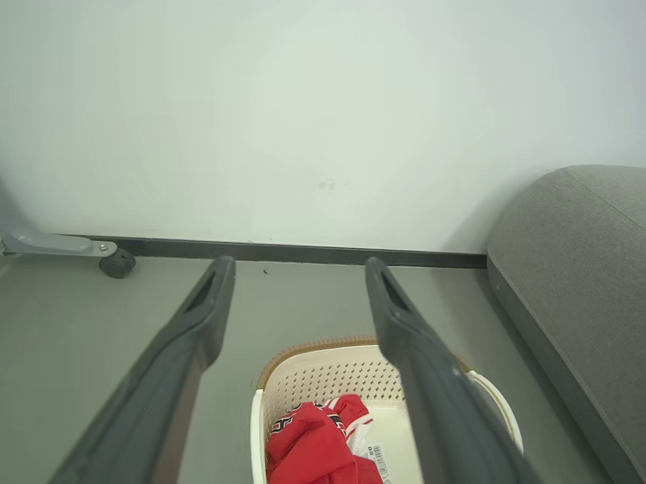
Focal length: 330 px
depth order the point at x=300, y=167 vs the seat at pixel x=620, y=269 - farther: The point at x=300, y=167
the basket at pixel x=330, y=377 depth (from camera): 47.4cm
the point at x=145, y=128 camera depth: 53.1cm
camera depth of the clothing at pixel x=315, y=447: 36.2cm
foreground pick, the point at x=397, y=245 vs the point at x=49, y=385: The point at x=49, y=385
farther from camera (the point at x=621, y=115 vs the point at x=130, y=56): The point at x=621, y=115
